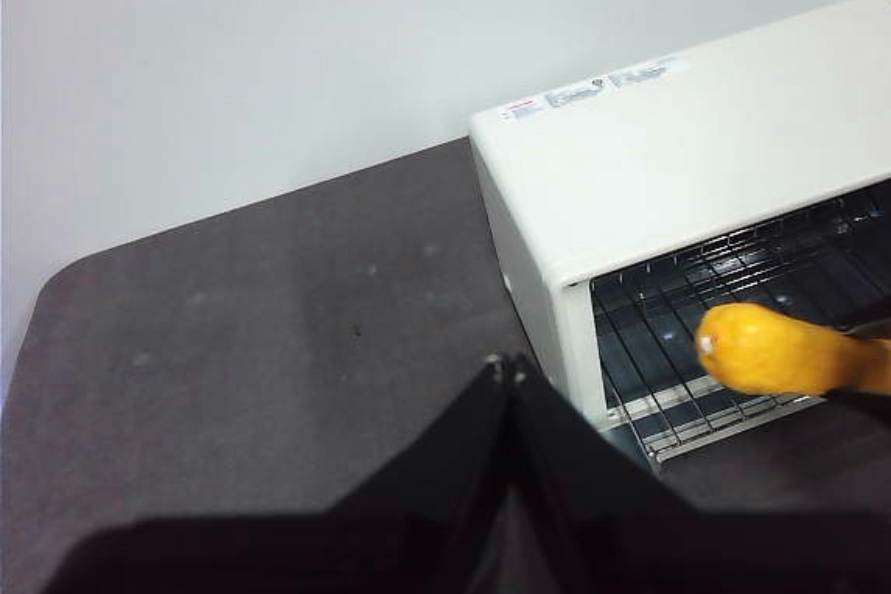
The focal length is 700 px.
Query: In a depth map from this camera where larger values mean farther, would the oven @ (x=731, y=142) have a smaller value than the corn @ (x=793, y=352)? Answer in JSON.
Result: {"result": "no"}
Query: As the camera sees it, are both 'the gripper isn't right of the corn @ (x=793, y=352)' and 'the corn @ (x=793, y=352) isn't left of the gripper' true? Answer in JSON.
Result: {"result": "yes"}
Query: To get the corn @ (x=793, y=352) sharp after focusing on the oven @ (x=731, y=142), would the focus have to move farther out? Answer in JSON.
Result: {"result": "no"}
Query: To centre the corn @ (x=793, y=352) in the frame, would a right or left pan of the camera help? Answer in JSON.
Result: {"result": "right"}
